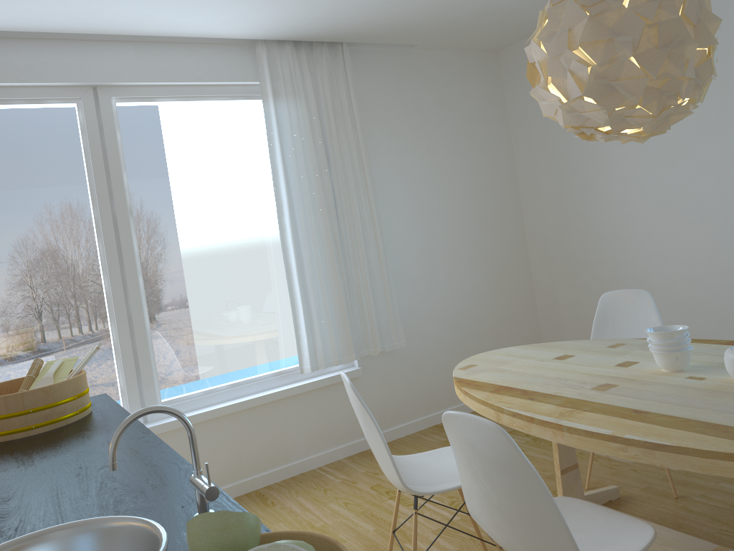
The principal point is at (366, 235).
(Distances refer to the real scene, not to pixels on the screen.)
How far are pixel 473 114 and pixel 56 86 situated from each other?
291cm

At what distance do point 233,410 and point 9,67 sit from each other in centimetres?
222

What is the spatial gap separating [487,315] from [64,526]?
12.9ft

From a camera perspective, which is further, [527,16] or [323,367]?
[527,16]

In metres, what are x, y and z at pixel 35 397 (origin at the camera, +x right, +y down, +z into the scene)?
(-1.03, 0.50, 1.97)

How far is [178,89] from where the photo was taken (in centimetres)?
381

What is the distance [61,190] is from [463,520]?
106 inches

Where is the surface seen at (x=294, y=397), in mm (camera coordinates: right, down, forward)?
(-455, 1011, 3969)

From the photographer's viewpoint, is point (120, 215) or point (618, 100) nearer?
point (618, 100)

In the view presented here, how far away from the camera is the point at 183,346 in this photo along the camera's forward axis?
12.3 feet

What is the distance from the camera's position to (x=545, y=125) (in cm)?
478

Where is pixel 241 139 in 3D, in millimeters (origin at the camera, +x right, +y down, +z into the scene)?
(-798, -607, 4022)

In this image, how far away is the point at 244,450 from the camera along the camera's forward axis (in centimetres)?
378

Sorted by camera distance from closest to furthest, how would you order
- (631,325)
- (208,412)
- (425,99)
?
(631,325) → (208,412) → (425,99)

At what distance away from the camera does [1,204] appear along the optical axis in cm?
331

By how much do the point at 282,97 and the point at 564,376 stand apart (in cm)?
246

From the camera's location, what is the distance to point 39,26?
3.22m

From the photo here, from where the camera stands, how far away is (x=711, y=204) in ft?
12.4

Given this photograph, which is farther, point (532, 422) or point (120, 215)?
point (120, 215)

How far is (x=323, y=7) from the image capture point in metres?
3.56

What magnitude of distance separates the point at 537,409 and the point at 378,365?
2210 mm

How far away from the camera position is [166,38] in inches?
147

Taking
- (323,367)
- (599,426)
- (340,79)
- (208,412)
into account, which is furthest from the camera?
(340,79)
